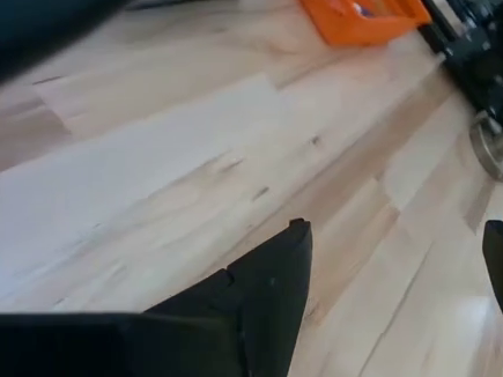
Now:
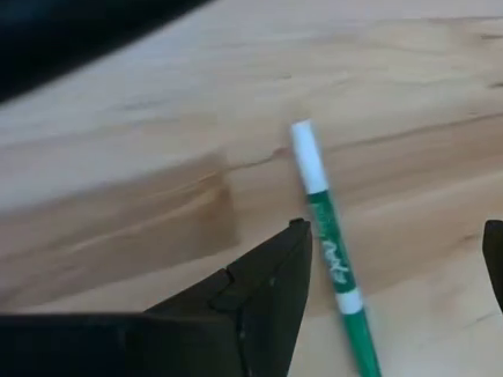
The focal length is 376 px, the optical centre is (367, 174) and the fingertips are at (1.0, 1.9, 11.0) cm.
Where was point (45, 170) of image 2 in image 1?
out of view
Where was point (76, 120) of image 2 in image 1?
out of view
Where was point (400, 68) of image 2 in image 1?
[171, 229]
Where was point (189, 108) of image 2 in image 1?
out of view
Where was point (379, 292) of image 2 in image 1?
out of view
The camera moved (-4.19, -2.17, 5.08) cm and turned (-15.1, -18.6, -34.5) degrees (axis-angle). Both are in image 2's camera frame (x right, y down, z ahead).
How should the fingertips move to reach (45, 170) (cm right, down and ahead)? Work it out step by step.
Same point in image 1: out of view, so can't triangulate
Estimated depth ≈ 12.1 cm
Right of the camera = (x - centre x) · depth / focal length = (45 - 367) · 12.1 / 376 = -10.4 cm
Down from the camera = (y - centre y) · depth / focal length = (170 - 174) · 12.1 / 376 = -0.1 cm
Offset = (right, down, depth) - fingertips = (-10.4, -0.1, 12.1) - (1.0, 1.9, 11.0) = (-11.4, -2.0, 1.1) cm
Between the fingers? no
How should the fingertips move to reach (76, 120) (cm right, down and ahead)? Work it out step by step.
Same point in image 1: out of view, so can't triangulate
Estimated depth ≈ 12.3 cm
Right of the camera ≈ -9.7 cm
Down from the camera ≈ -1.8 cm
Offset = (right, down, depth) - fingertips = (-9.7, -1.8, 12.3) - (1.0, 1.9, 11.0) = (-10.7, -3.7, 1.3) cm
Between the fingers? no
